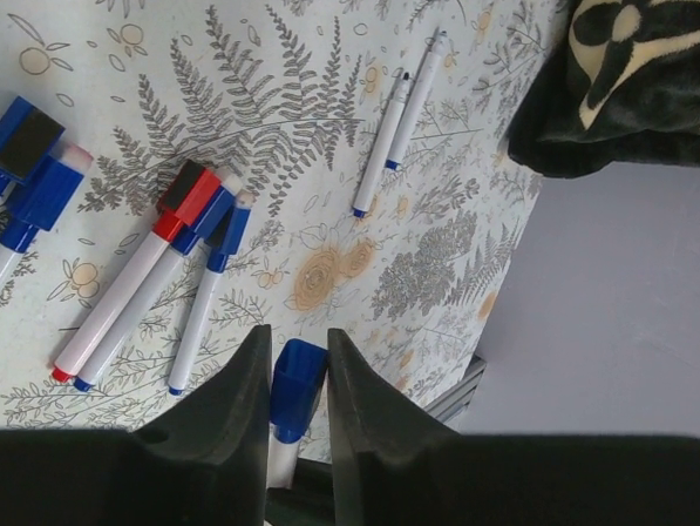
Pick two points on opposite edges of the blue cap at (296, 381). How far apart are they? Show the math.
Actual span ≈ 2.8 cm
Endpoints: (280, 440), (308, 343)
Span in the image = √((308 - 280)² + (440 - 343)²) = 101 px
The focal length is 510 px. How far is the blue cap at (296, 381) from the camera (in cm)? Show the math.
Depth = focal length × actual span / span in the image = 510 × 2.8 / 101 = 14.1 cm
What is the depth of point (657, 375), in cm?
59.0
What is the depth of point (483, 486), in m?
0.032
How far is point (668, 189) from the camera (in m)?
0.534
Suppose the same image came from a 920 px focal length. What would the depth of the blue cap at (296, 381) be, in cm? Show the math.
Depth = focal length × actual span / span in the image = 920 × 2.8 / 101 = 25.5 cm
